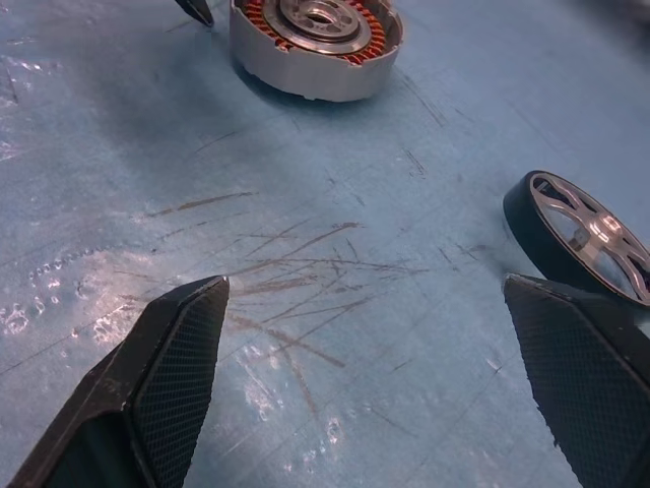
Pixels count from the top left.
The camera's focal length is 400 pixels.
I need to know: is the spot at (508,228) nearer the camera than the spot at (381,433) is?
no
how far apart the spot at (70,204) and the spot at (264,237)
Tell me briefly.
The straight-line distance between the spot at (70,204) and the spot at (264,237) is 7.8 centimeters.
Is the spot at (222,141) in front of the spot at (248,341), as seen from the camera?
no
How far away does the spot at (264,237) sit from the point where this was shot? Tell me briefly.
The estimated depth of the spot at (264,237) from the camera is 17.3 centimeters.
